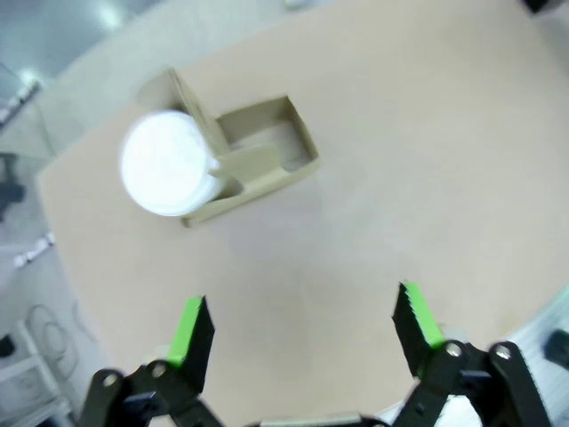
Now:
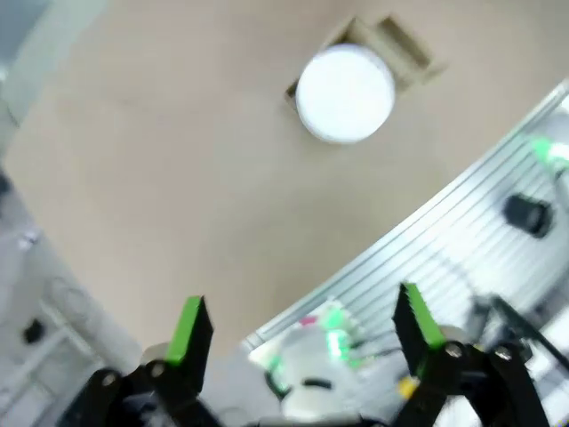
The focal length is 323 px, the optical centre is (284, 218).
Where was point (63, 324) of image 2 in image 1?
[36, 353]
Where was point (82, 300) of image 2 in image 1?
[64, 338]
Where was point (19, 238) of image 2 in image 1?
[16, 255]
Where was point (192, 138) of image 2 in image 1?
[289, 228]
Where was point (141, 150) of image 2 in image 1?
[223, 225]
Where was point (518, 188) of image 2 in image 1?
[559, 322]
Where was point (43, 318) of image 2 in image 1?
[17, 339]
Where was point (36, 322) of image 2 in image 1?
[7, 339]
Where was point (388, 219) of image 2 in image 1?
hidden
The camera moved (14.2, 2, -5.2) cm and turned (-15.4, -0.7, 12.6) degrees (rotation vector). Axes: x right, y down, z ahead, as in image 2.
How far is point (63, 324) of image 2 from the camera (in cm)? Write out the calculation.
Match in image 1: (36, 353)
Lens distortion: too large to triangulate
Estimated depth: about 160.1 cm
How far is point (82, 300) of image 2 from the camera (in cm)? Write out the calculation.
Match in image 1: (64, 338)
Lens distortion: too large to triangulate
Estimated depth: about 160.3 cm
